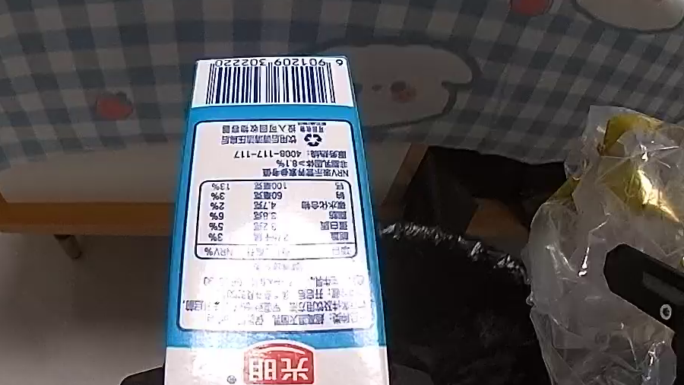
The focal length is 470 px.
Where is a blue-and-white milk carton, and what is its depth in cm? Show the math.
Pixel: (273, 272)
Edges: (169, 286), (379, 286)
Apparent size = 379 - 169 = 210 px
True size ~ 4.0 cm
Depth = focal length * true size / apparent size = 470 * 4.0 / 210 = 9.0 cm
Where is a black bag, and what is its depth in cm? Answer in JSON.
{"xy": [460, 301], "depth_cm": 34.1}
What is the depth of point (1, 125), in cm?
26.9
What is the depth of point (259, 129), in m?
0.107
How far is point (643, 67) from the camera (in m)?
0.237
